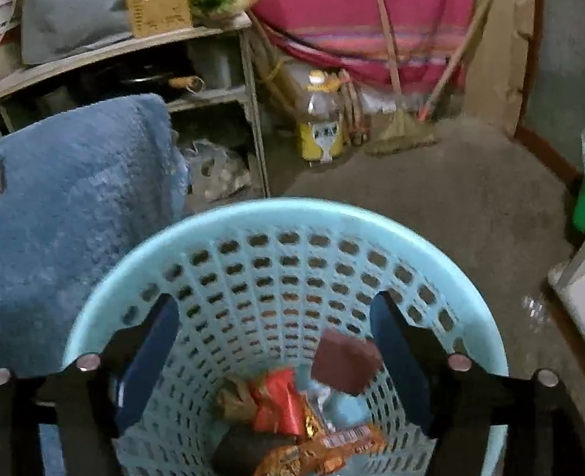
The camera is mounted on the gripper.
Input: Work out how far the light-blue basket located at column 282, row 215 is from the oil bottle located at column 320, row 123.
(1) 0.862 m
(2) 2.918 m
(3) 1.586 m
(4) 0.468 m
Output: (1) 0.862 m
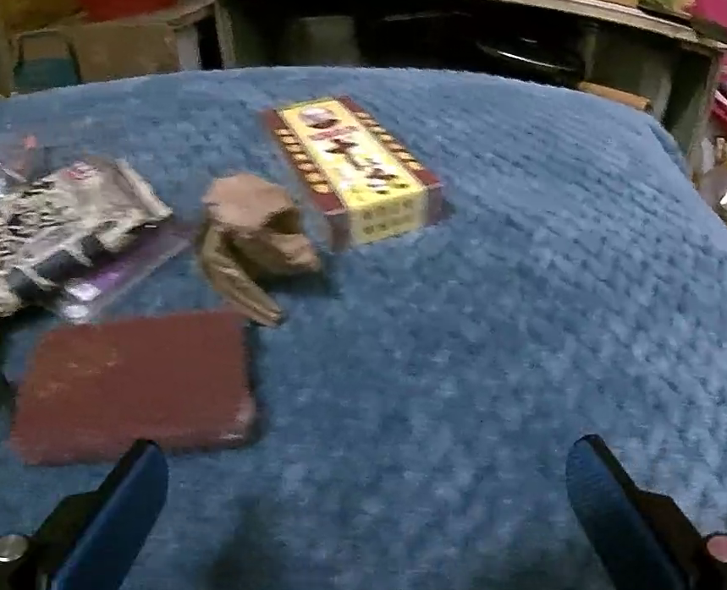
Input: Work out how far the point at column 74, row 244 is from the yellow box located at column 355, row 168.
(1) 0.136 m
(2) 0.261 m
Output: (1) 0.136 m
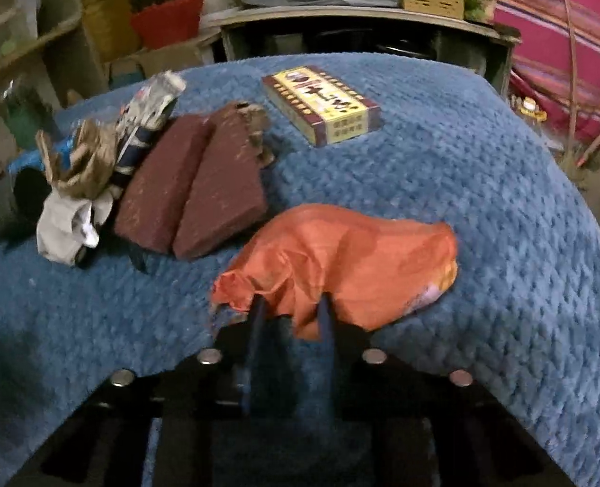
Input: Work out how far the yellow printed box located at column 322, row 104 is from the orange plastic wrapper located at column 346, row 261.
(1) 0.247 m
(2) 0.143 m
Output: (2) 0.143 m
